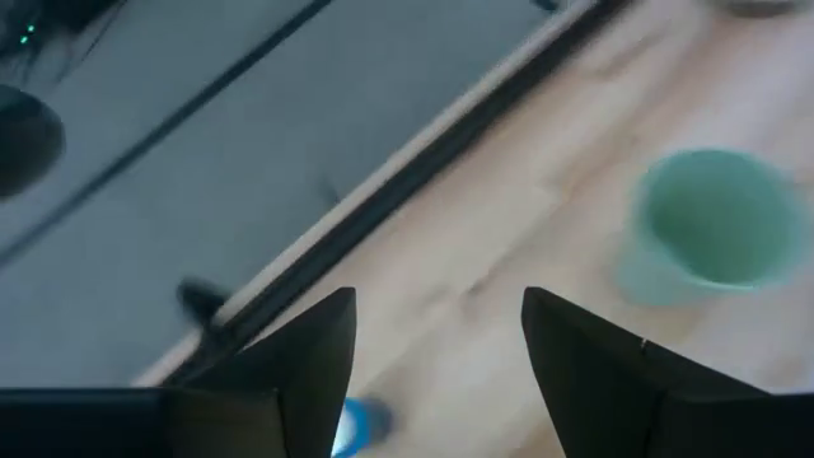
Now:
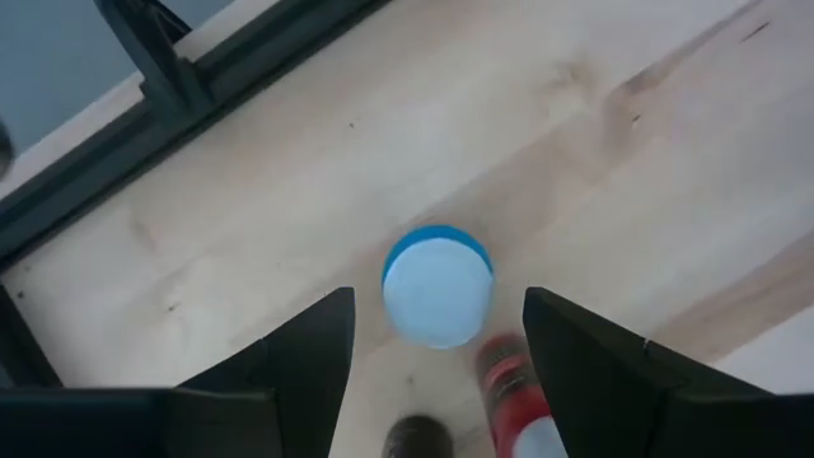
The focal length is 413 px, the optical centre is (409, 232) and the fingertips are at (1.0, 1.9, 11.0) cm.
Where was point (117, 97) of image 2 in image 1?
[178, 351]
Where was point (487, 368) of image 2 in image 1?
out of view
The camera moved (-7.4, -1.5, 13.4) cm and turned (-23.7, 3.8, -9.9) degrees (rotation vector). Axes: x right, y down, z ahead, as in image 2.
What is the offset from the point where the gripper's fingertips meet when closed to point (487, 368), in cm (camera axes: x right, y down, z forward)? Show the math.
Same point in image 1: out of view, so can't triangulate
Depth ≈ 17.7 cm
Right of the camera = (x - centre x) · depth / focal length = (487 - 409) · 17.7 / 413 = 3.3 cm
Down from the camera = (y - centre y) · depth / focal length = (368 - 232) · 17.7 / 413 = 5.8 cm
Offset = (right, down, depth) - fingertips = (3.3, 5.8, 17.7) - (1.0, 1.9, 11.0) = (2.3, 3.9, 6.7) cm
Would closing now pinch that exact spot? no
